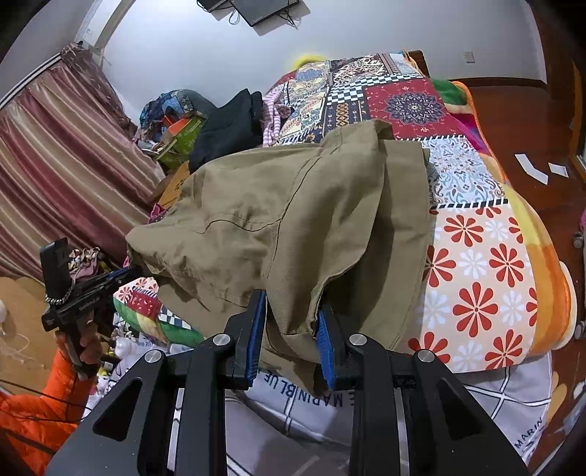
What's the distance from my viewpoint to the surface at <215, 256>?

About 16.1 cm.

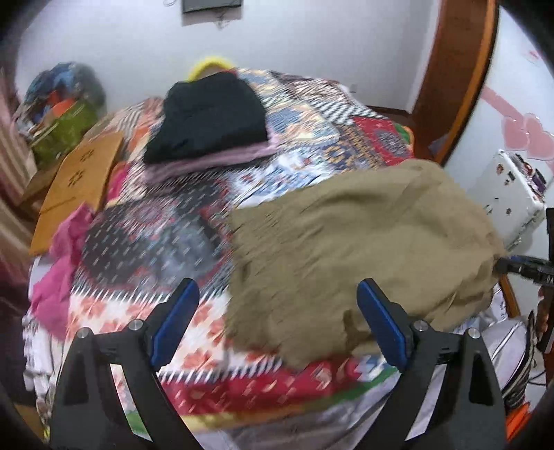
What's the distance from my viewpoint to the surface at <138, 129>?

About 73.4 cm.

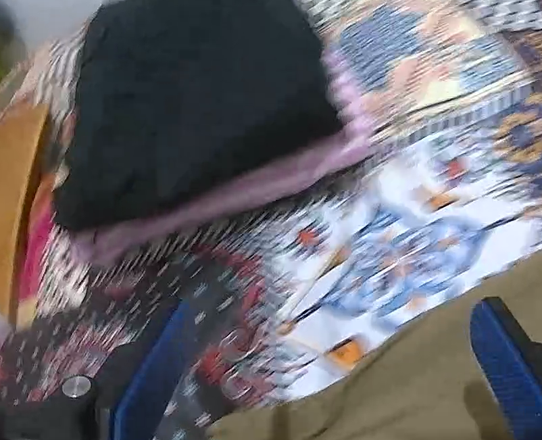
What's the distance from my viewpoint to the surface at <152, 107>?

About 29.8 cm.

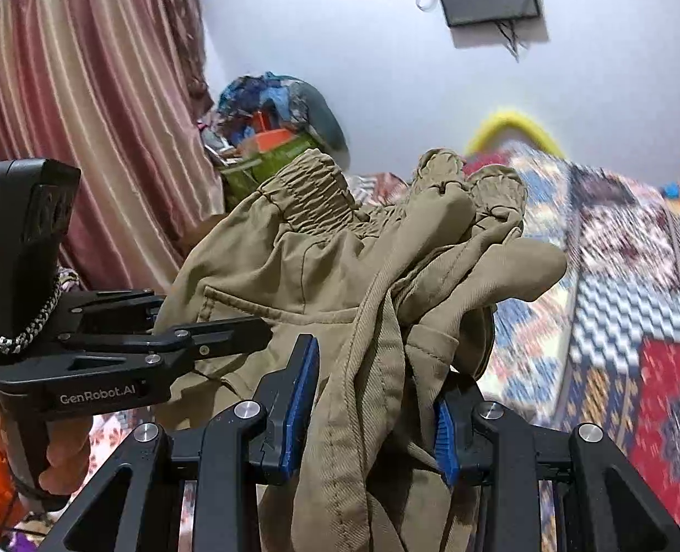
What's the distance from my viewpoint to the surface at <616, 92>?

About 86.4 cm.

